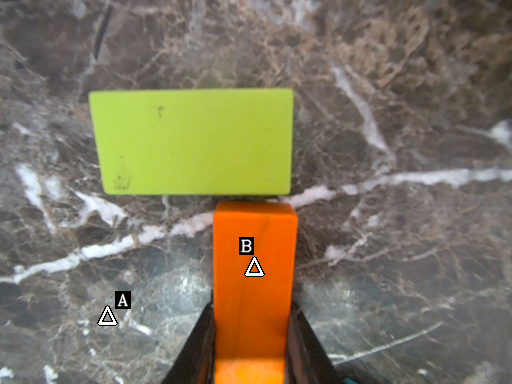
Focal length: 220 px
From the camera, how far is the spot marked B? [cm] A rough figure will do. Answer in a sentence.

The spot marked B sits about 7 centimetres away.

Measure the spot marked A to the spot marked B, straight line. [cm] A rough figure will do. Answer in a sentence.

I'd say 8 centimetres.

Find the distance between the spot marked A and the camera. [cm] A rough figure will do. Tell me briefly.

Close to 10 centimetres.

